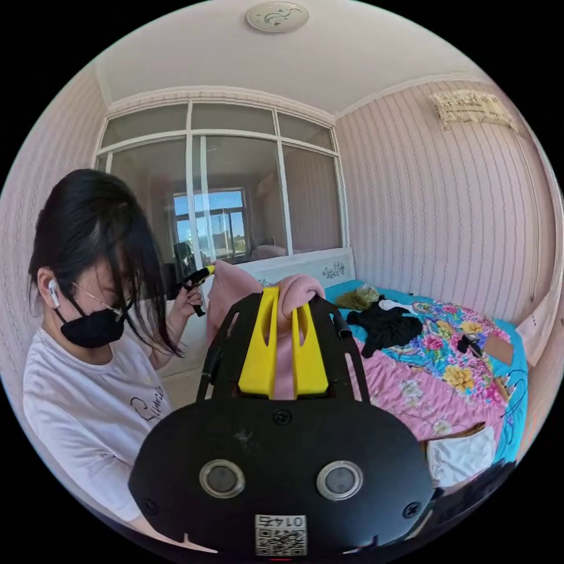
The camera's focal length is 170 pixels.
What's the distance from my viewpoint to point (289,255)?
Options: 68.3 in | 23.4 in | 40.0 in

68.3 in

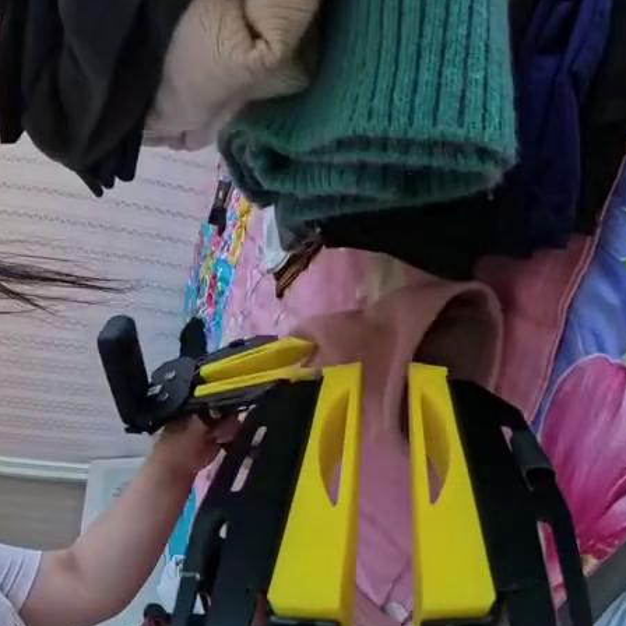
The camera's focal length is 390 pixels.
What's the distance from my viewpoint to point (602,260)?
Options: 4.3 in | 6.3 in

6.3 in

